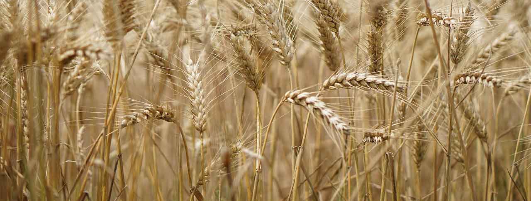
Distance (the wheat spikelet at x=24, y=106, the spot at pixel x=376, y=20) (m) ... 0.430
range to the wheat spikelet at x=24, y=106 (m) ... 0.509
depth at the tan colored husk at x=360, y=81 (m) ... 0.456
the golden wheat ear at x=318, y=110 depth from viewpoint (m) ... 0.426
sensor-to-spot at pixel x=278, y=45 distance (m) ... 0.506
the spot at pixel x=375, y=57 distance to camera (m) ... 0.531
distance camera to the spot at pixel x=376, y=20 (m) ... 0.519
